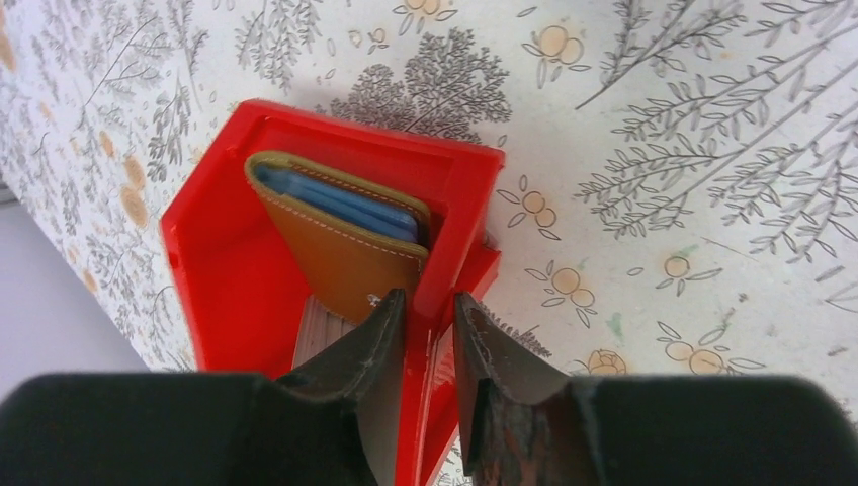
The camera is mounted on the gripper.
How close are the fingertips to the red plastic bin at pixel column 242, row 289, distance-wise? Answer in a sentence. The gap between the jaw tips and the red plastic bin at pixel column 242, row 289 is about 107 mm.
What left-right shift would put the TCP in line with the card holder at pixel column 358, row 262? Answer in a sentence. Measured left/right from the fingertips, the card holder at pixel column 358, row 262 sits 26 mm to the left.
How far does the TCP still need to travel forward to reach the level of the card holder at pixel column 358, row 262? Answer in a sentence. Depth-wise, along the approach, the card holder at pixel column 358, row 262 lies in front of the fingers by 15 mm.
